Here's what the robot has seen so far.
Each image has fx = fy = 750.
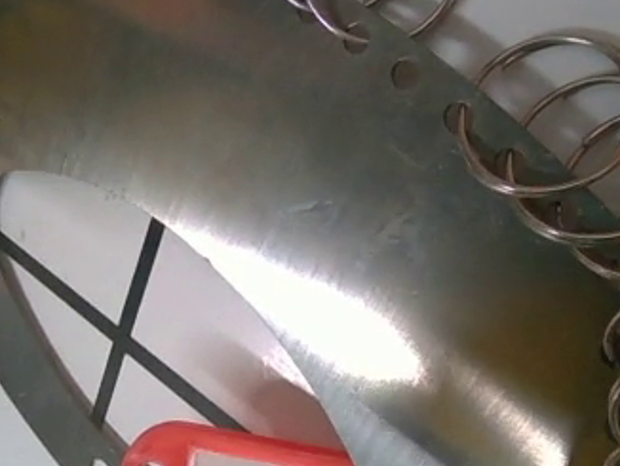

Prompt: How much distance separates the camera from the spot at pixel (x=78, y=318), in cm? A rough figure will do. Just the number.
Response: 16

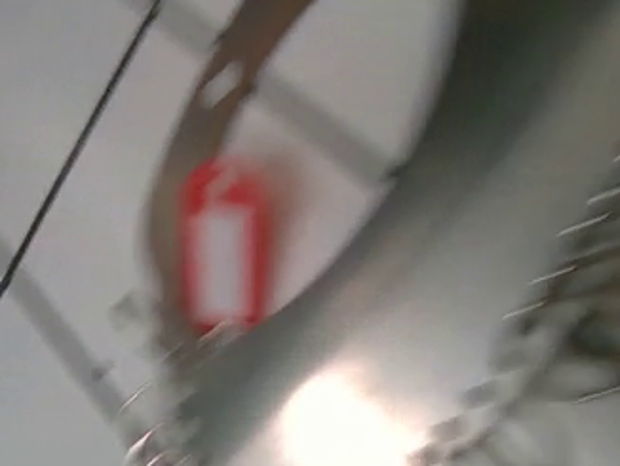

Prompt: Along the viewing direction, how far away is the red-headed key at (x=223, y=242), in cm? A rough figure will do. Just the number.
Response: 19

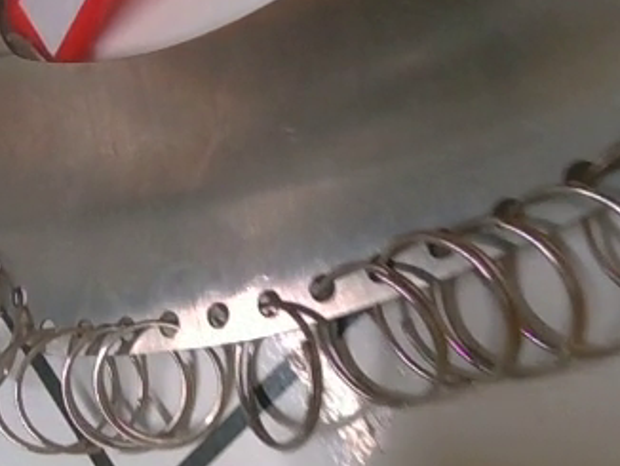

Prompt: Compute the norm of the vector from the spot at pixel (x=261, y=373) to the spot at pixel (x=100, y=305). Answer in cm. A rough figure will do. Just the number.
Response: 4

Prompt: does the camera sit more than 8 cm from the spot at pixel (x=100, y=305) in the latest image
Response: yep

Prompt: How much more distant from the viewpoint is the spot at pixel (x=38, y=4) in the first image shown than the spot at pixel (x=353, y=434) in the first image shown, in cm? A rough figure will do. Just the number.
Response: 3

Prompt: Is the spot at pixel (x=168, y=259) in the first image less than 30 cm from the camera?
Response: yep

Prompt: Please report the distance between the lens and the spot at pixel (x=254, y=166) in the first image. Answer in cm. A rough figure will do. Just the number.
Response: 13

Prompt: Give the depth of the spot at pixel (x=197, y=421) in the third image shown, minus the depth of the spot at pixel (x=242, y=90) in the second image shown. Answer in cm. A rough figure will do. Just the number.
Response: -7

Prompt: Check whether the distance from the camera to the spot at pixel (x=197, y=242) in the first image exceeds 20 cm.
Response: nope

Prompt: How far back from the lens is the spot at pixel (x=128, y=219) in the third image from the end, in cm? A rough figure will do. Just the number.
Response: 15

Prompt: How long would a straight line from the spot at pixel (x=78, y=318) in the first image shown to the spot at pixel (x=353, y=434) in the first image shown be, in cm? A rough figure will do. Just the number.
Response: 7

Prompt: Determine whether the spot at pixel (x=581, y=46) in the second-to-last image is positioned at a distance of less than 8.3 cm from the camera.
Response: nope

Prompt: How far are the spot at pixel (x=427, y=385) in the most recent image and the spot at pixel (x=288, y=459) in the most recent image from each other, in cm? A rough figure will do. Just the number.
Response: 3

